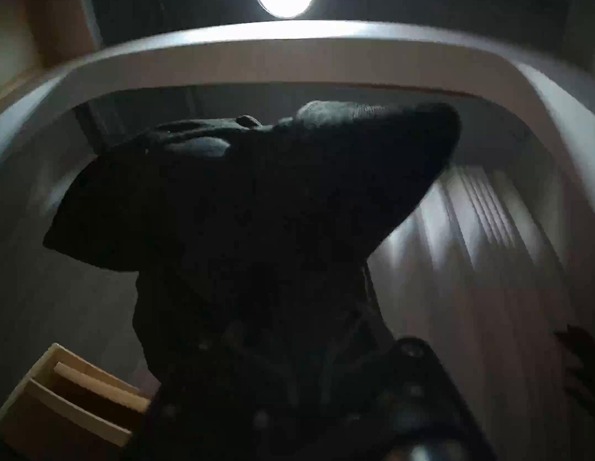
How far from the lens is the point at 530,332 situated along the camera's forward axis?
1020mm

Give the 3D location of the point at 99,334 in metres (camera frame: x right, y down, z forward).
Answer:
(-0.876, 0.463, 1.098)

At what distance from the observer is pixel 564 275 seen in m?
1.202

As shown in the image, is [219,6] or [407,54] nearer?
[407,54]

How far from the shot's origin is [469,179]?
5.861ft

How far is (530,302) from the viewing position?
112.1 cm

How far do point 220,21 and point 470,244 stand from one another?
95.49 inches

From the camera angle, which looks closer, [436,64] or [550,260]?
[436,64]

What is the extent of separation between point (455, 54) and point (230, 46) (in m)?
1.057

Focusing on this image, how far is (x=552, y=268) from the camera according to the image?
1.244 metres

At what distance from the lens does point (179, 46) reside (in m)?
1.205

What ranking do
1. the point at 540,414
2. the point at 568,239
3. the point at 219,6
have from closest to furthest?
the point at 540,414, the point at 568,239, the point at 219,6

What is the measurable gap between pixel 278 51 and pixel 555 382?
1.921 metres

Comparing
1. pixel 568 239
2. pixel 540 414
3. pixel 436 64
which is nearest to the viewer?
pixel 540 414

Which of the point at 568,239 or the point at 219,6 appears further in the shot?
the point at 219,6

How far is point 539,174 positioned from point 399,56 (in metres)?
1.381

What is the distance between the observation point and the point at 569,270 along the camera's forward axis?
123.0 cm

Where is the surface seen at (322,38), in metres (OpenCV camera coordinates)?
(0.108, -0.881, 1.129)

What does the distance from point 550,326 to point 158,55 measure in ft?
7.678

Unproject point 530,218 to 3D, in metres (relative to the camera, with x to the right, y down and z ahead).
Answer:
(1.508, -0.065, 1.522)

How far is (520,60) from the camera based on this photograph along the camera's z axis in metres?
0.922

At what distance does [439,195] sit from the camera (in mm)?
1681

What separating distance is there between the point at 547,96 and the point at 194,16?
8.046 ft
